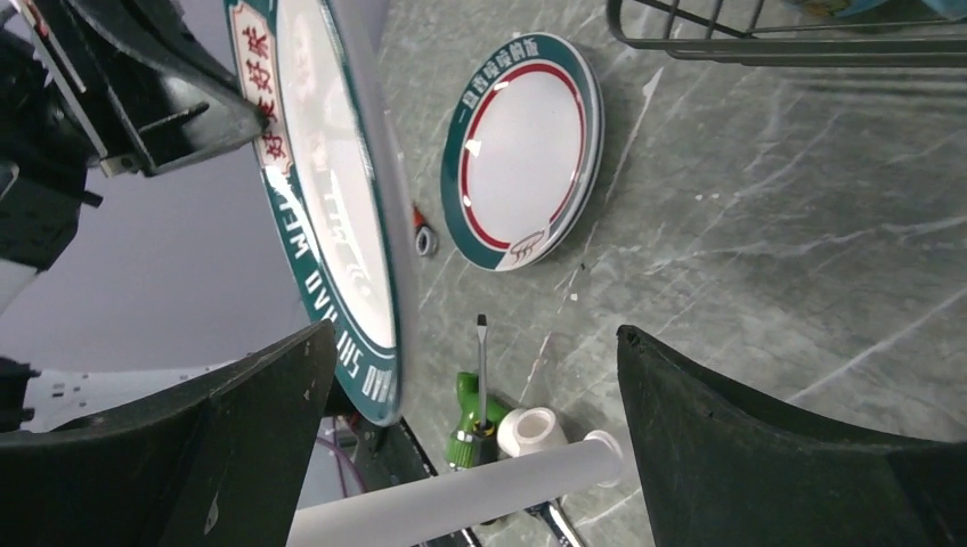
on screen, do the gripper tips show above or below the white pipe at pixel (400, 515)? above
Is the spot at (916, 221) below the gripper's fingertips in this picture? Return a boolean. false
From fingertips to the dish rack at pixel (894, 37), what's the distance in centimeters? ~25.3 centimeters
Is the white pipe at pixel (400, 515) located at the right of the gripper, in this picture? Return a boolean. false
